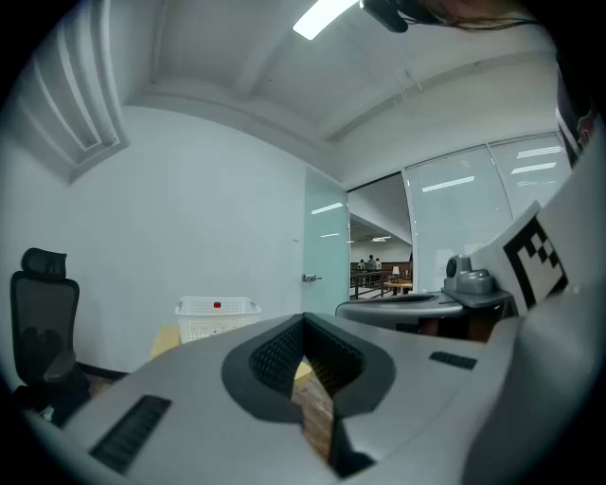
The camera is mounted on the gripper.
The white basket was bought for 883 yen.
Prompt: distance camera the point at x=330, y=123
Response: about 2.01 m

Prompt: For this image, determine the depth of the point at x=355, y=212.
Response: about 2.74 m

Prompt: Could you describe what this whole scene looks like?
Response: This is a wide fisheye view of a pale-walled room with a glass door standing open onto a larger area with people in the distance. A white plastic basket sits ahead, and a black office chair is on the left. A grey gripper with black jaws fills the foreground.

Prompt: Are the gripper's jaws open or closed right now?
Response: Partly open

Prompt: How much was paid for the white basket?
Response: 883 yen

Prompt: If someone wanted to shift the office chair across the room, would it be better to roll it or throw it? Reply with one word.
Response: Roll

Prompt: Would you say the basket located at x=217, y=315 lies more than 1 m from where the camera is? Return a boolean.
Response: false

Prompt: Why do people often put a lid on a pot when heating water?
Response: A lid traps heat and steam, so the water boils sooner.

